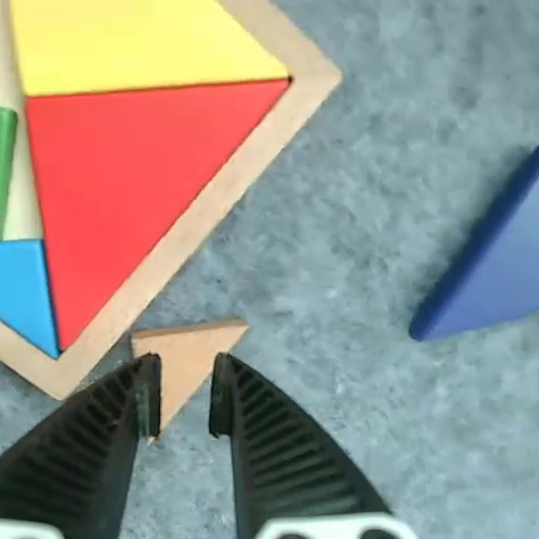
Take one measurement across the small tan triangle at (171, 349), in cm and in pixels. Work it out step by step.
Real size ≈ 2.2 cm
Edge pixels: (147, 329), (205, 377)
Size in the image = √((205 − 147)² + (377 − 329)²) = 75 px
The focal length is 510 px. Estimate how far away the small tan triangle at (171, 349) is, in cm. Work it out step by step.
Distance = focal length × real size ÷ size in the image = 510 × 2.2 ÷ 75 = 15.0 cm
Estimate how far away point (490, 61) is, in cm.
14.6
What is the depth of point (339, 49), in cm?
14.3
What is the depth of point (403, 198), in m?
0.15
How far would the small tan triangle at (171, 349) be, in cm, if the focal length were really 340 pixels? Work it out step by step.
Distance = focal length × real size ÷ size in the image = 340 × 2.2 ÷ 75 = 10.0 cm
